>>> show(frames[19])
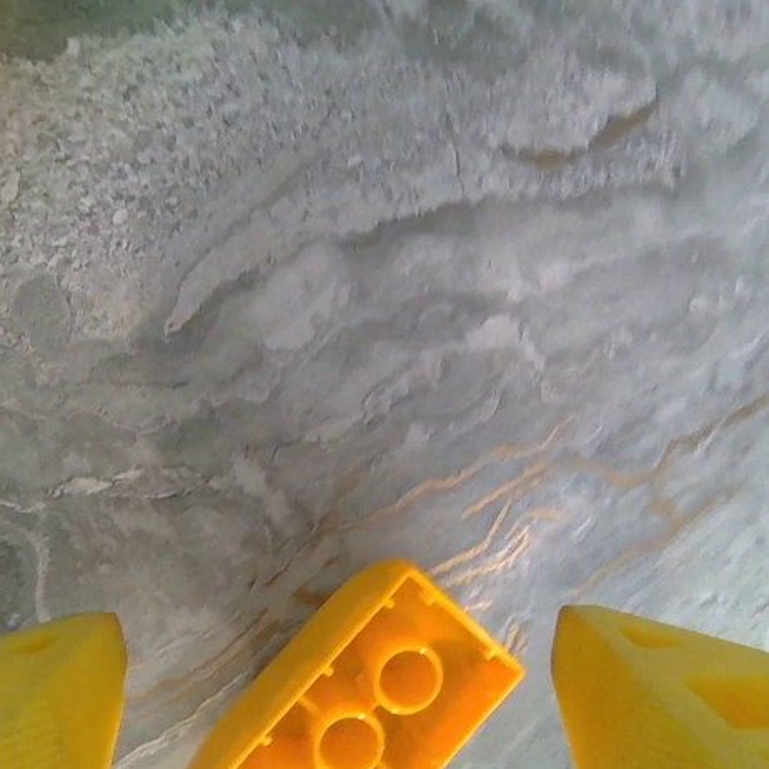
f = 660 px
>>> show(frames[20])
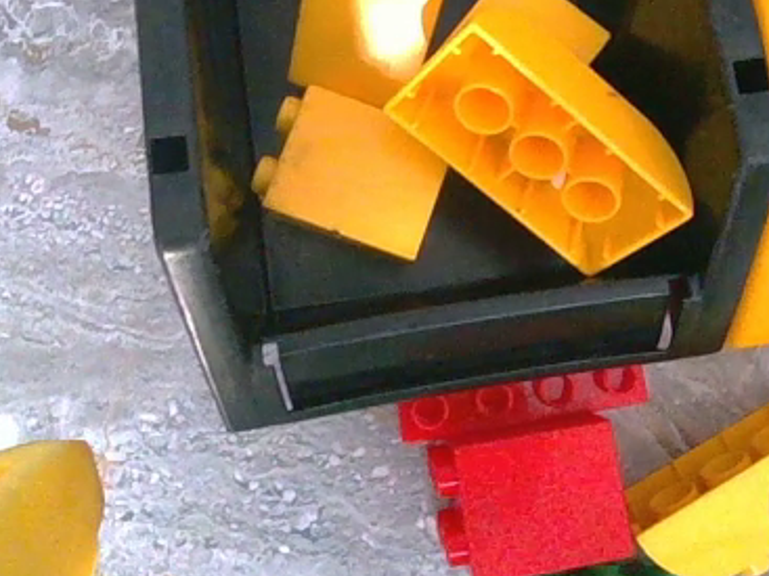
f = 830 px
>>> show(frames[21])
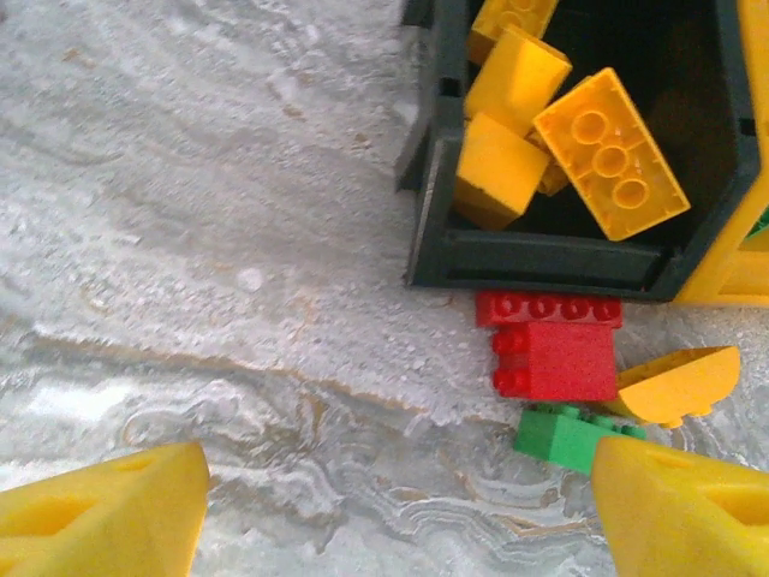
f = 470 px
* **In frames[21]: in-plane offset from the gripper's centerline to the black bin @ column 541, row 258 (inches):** 2 to the right / 0 up
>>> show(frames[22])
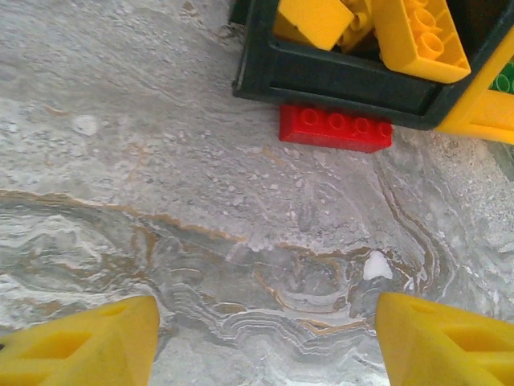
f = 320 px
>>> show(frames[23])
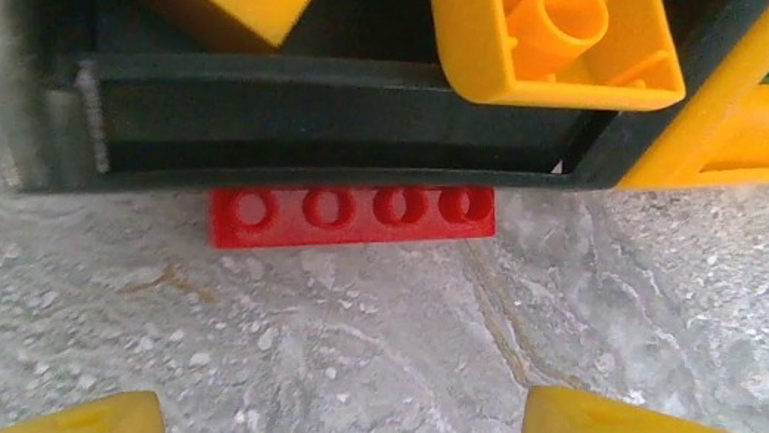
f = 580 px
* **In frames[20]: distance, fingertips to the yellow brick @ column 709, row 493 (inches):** 5
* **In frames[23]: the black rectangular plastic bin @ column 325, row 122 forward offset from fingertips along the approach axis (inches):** 1
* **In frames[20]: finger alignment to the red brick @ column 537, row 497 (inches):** 1 to the right / 3 down
